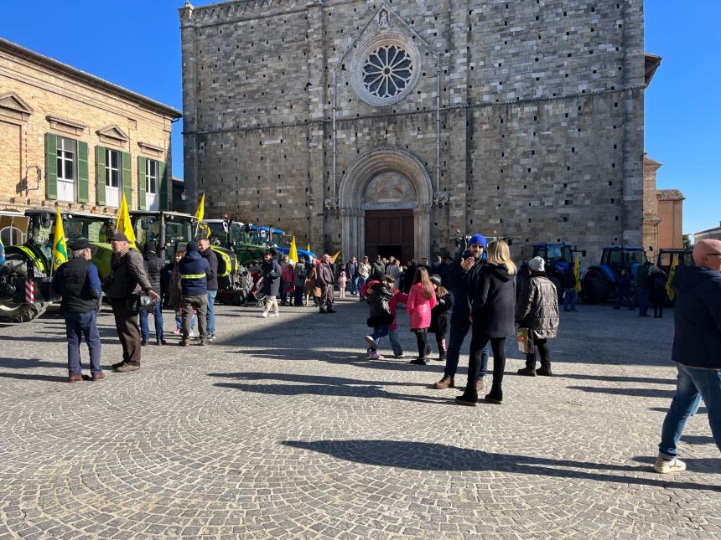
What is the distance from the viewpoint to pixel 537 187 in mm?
19703

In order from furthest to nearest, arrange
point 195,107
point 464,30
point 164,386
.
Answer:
point 195,107 > point 464,30 > point 164,386

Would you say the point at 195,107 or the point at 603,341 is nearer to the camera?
the point at 603,341

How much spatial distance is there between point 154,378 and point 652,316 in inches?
476

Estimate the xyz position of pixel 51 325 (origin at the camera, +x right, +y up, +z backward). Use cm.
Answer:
(-594, -106, -953)

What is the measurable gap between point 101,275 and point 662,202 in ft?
159

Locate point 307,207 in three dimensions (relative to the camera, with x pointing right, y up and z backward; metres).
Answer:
(-2.41, 2.85, -22.47)

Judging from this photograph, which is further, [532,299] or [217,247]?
[217,247]

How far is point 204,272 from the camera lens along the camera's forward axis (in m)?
7.48

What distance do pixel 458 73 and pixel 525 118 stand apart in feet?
10.9

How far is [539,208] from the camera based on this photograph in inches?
776

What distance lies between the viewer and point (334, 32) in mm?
22141

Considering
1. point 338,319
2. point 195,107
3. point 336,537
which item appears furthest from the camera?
point 195,107

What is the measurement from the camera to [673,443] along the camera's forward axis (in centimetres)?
310

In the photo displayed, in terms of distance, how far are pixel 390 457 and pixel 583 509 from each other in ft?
3.88

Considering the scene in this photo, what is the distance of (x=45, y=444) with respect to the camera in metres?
3.51

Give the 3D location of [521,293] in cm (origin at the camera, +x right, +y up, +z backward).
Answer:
(194, -28, -598)

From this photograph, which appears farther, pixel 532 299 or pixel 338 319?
pixel 338 319

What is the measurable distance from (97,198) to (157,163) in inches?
151

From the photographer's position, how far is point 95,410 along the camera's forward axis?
4301 millimetres

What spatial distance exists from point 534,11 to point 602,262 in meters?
10.4

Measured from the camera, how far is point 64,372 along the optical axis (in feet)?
18.9

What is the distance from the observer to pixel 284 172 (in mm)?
22859
